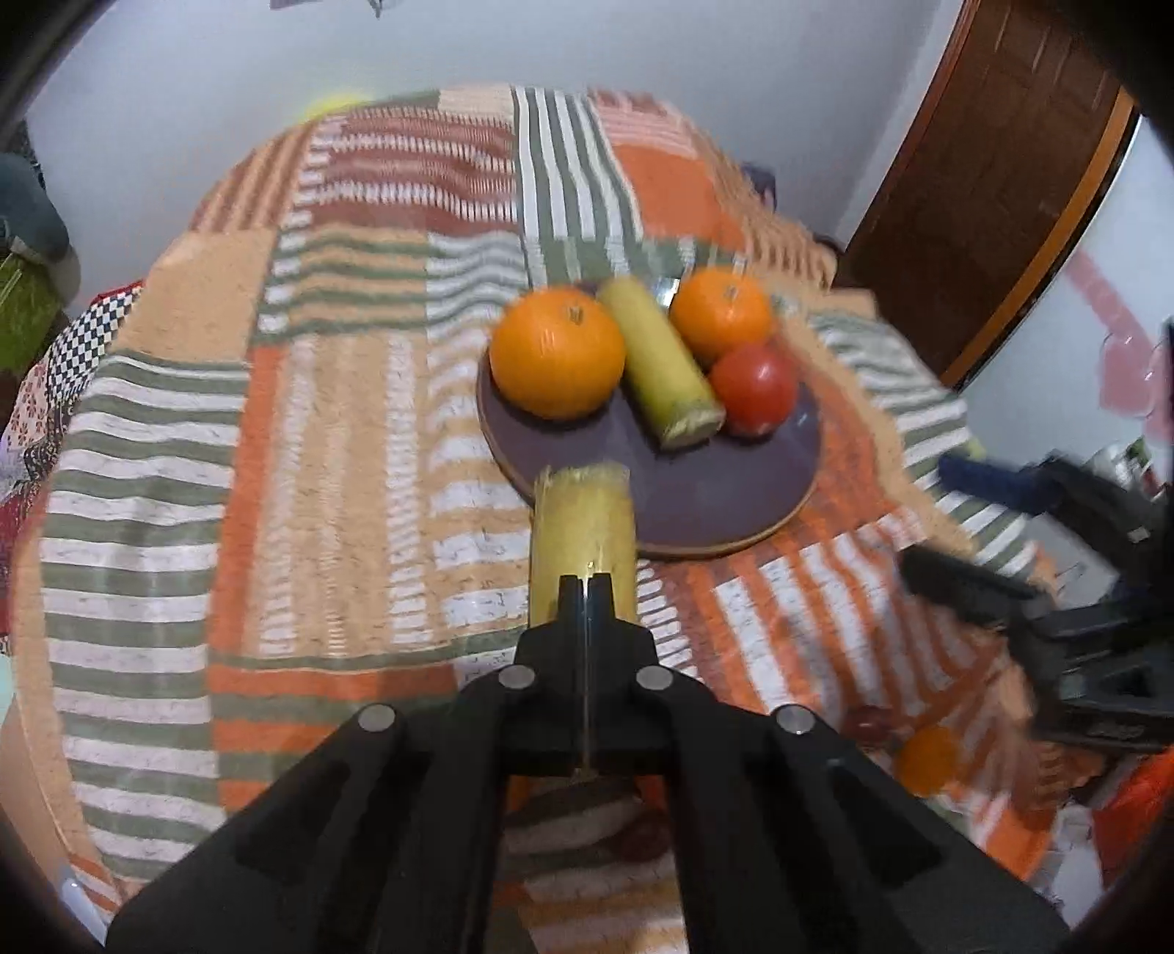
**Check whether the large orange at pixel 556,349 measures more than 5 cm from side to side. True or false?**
true

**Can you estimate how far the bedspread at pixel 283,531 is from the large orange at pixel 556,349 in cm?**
about 15.3 cm

